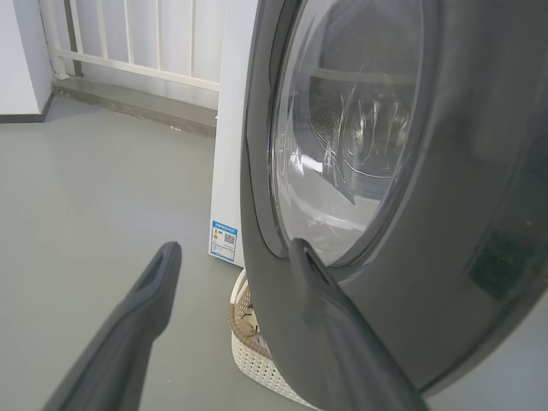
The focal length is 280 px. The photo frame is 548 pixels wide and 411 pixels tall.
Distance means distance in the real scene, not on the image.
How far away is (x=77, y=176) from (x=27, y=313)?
1.755 feet

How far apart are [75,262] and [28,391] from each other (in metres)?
0.28

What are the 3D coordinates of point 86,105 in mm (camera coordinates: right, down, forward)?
(-1029, -552, 1425)

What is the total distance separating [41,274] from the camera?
1.845ft

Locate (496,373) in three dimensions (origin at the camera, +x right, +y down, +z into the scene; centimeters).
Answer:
(45.3, 34.3, 60.4)

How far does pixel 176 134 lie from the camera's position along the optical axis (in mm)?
1313

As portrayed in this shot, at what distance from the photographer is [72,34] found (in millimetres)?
1284

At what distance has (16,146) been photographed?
96.6cm

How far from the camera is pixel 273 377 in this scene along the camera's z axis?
1.429 feet

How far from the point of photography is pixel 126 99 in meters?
1.34

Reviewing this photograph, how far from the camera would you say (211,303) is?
597 millimetres

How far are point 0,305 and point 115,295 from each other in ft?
0.70

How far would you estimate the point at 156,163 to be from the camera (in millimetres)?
1041

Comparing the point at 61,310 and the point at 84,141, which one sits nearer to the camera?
the point at 61,310

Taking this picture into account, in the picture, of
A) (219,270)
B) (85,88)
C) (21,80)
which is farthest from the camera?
(85,88)

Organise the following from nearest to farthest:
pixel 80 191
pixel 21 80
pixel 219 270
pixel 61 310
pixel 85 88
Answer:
pixel 61 310, pixel 219 270, pixel 80 191, pixel 21 80, pixel 85 88

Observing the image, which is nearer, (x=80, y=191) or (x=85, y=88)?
(x=80, y=191)

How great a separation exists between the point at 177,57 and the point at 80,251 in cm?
98.9

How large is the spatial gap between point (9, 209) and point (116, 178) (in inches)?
12.22

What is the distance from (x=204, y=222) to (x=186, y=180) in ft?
0.82

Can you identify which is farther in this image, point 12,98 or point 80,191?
point 12,98

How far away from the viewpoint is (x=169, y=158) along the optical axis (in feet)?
3.60

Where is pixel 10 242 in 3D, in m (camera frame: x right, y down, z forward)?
(-0.639, 0.093, 0.608)
